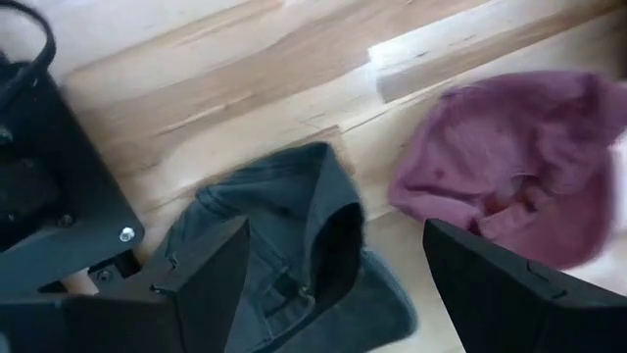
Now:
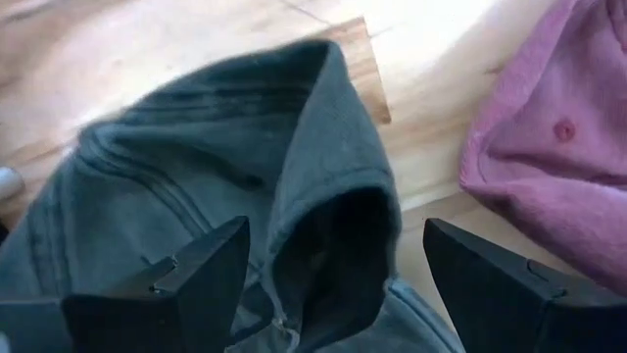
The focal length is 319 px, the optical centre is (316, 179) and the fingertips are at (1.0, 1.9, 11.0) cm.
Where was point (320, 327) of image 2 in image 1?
[326, 292]
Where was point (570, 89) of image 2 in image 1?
[437, 155]
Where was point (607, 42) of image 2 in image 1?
[451, 132]
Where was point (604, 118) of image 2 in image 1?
[456, 167]
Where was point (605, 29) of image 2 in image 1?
[448, 127]
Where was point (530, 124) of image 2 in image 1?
[422, 172]
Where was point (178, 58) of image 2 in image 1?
[244, 149]
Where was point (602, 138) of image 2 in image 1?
[456, 177]
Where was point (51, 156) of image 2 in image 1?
[172, 202]
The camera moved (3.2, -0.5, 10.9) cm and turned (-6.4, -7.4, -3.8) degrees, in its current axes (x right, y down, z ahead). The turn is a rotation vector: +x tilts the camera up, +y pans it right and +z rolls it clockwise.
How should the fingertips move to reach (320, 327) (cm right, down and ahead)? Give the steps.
Same point in image 1: (326, 292)
Lens distortion: small
Without the rotation = (326, 292) rotated by (6.4, 7.4, 3.8) degrees = (360, 256)
Shift in y = 256 − 327 = -71 px
Pixels from centre = 256 − 179 = 77 px
Depth = (focal length × move down − pixels from centre × move ahead) ÷ shift = (319 × (-0.5) − 77 × 10.9) ÷ (-71) = (-159.5 − 839.3) ÷ (-71) = -998.8 ÷ (-71) = 14.1 cm
Right of the camera = (x − centre x) × depth ÷ focal length = (320 − 316) × 14.1 ÷ 319 = 0.2 cm
Down from the camera = (y − centre y) × depth ÷ focal length = (327 − 179) × 14.1 ÷ 319 = 6.5 cm
Offset = (right, down, depth) − fingertips = (0.2, 6.5, 14.1) − (1.0, 1.9, 11.0) = (-0.8, 4.6, 3.1) cm
Between the fingers? no
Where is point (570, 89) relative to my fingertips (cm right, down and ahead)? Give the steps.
Same point in image 1: (437, 155)
Lens distortion: small
Without the rotation = (437, 155) rotated by (6.4, 7.4, 3.8) degrees = (492, 126)
Shift in x = 492 − 570 = -78 px
Pixels from centre = 492 − 316 = 176 px
Depth = (focal length × move right − pixels from centre × move ahead) ÷ shift = (319 × 3.2 − 176 × 10.9) ÷ (-78) = (1020.8 − 1918.4) ÷ (-78) = -897.6 ÷ (-78) = 11.5 cm
Right of the camera ≈ 9.3 cm
Down from the camera ≈ -3.3 cm
Offset = (right, down, depth) − fingertips = (9.3, -3.3, 11.5) − (1.0, 1.9, 11.0) = (8.3, -5.2, 0.5) cm
Between the fingers? no
